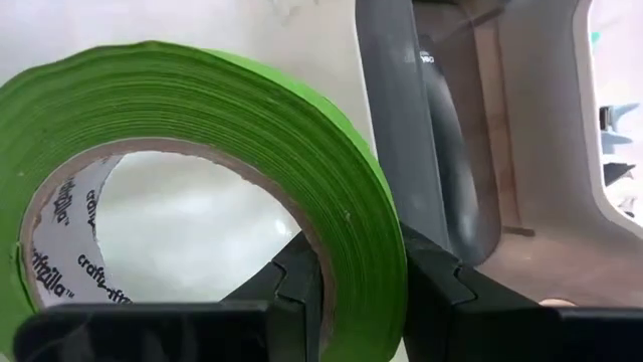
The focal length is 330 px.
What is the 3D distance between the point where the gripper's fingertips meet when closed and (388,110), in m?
0.046

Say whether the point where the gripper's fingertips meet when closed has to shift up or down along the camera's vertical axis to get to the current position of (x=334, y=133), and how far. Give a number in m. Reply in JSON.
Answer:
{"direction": "up", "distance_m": 0.030}

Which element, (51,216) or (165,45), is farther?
(51,216)

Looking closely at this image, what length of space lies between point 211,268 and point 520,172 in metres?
0.203

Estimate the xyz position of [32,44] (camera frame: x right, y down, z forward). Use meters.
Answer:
(-0.110, -0.052, 0.121)

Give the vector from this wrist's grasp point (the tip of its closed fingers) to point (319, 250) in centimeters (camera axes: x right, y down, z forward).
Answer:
(-1.1, -0.3, -3.1)

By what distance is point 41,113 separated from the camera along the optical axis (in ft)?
0.237

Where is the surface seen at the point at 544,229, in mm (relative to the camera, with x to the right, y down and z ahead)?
(143, 30, 209)

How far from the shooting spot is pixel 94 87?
0.070 metres

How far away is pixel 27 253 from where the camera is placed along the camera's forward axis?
0.276ft

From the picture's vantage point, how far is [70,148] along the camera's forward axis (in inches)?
2.91

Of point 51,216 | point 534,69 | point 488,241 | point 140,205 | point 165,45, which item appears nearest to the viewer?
point 165,45

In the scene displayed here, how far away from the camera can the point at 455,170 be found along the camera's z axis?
0.504 feet

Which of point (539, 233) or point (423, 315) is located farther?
point (539, 233)

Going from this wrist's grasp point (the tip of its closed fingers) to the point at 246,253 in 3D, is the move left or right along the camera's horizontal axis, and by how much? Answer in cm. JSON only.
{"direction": "left", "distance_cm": 4.6}

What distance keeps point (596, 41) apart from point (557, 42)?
0.133 m

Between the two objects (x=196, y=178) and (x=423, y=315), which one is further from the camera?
(x=196, y=178)

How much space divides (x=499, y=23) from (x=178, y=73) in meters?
0.229

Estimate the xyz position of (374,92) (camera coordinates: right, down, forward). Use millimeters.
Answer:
(17, -32, 112)

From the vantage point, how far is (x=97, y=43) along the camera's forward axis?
13.0cm

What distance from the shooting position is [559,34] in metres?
0.189

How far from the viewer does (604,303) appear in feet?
0.526

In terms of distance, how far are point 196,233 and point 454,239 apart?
0.116 m

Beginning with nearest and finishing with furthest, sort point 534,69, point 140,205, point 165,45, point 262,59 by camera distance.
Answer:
point 165,45 → point 140,205 → point 262,59 → point 534,69

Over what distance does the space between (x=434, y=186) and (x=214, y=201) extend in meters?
0.093

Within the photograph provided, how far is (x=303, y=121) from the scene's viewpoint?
6.8 centimetres

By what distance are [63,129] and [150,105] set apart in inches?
0.86
